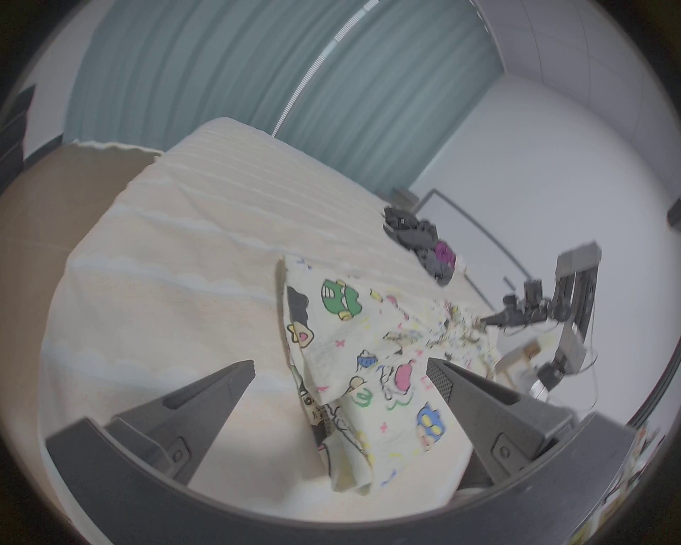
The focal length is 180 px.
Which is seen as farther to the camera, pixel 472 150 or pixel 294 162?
pixel 472 150

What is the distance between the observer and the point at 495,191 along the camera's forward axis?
132.3 centimetres

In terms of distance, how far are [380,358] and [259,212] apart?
25.1cm

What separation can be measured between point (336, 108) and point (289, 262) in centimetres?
156.8

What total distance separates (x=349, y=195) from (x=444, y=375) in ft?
2.604

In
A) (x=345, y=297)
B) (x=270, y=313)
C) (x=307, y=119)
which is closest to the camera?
(x=270, y=313)

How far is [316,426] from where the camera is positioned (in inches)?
3.89

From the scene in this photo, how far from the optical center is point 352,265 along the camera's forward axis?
0.310 metres

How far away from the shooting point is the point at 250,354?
115 mm

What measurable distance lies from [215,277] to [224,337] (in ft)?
0.185

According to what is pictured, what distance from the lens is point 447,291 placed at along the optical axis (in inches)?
24.97

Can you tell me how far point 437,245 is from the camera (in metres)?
0.850

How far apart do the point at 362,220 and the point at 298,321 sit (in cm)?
49.2

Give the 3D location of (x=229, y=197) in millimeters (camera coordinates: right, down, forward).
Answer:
(-162, -110, 235)

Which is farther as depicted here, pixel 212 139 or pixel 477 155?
pixel 477 155

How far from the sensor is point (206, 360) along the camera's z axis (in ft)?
0.304

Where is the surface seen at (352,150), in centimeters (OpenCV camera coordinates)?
(11.2, -109.0, 146.5)

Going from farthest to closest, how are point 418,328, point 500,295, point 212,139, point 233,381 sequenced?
point 500,295, point 212,139, point 418,328, point 233,381

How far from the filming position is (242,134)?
583mm

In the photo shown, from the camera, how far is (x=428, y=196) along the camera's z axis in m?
1.864

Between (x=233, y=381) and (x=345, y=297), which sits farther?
(x=345, y=297)

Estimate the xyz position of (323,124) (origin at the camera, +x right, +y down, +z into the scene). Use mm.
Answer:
(-126, -1155, 1192)

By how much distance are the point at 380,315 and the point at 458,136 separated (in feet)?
8.313
